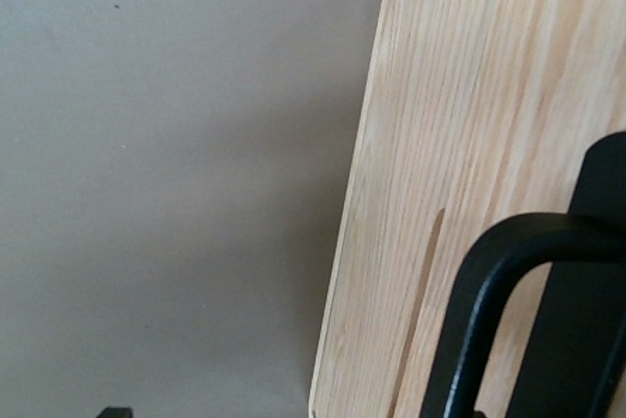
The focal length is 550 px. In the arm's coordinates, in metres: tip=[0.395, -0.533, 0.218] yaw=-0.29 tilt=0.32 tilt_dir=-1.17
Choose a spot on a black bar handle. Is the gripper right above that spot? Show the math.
Black bar handle: pixel (475, 363)
Going straight down, the gripper lands at: (242, 169)
Gap right in the image ≈ 0.037 m
Gap up in the image ≈ 0.035 m (measured in the arm's xy plane; from this camera angle, the point appears below the landing spot)
Image right, in the arm's axes = (cos(yaw), sin(yaw)) = (cos(-0.29), sin(-0.29)) = (0.958, -0.286)
Image up, in the arm's axes = (-sin(yaw), cos(yaw)) = (0.286, 0.958)
Move = gap right × image right + gap up × image up = 0.037 × (0.958, -0.286) + 0.035 × (0.286, 0.958) = (0.045, 0.023) m
Goal = tip + move = (0.395, -0.533) + (0.045, 0.023) = (0.440, -0.510) m
Distance to move = √(0.045² + 0.023²) = 0.051 m
Lined up (within 0.02 m)? 0.051 ≥ 0.02, so no
